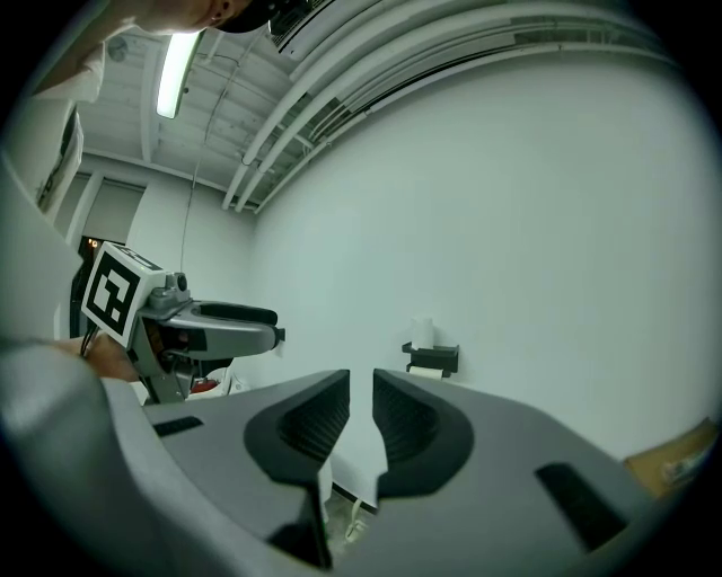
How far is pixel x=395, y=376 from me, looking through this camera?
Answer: ~3.6 in
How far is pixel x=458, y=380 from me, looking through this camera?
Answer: ~18.2 in
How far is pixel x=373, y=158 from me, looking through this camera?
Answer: ~32.5 in
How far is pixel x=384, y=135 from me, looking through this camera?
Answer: ~31.6 in
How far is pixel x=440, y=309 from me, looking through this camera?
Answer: ~21.2 in
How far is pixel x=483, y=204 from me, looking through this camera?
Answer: ~18.8 in
